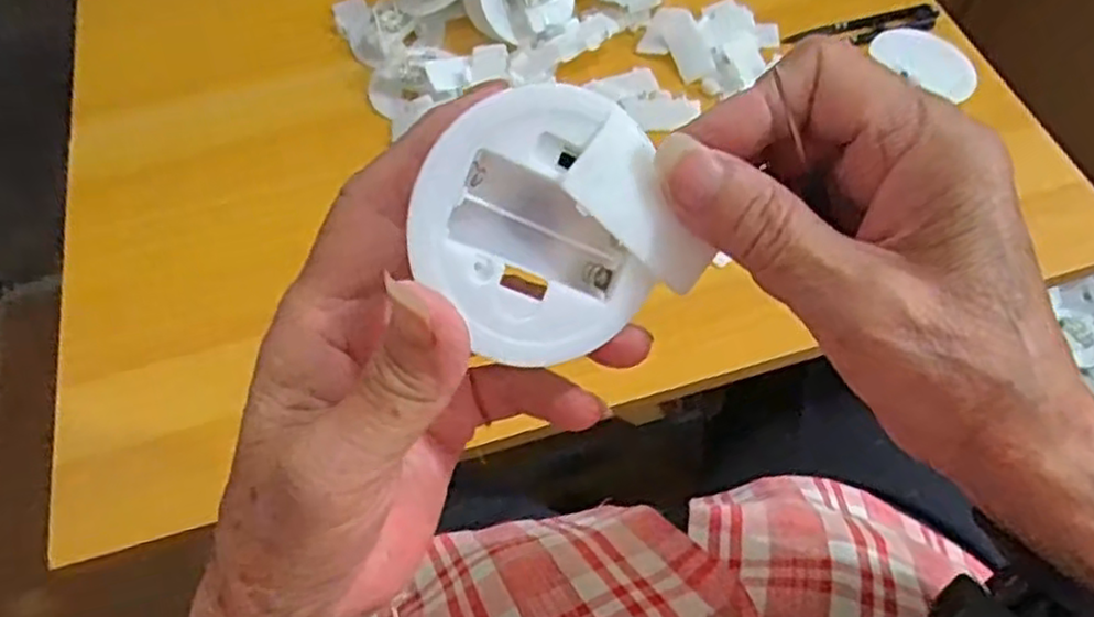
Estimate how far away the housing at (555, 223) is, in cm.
20.1
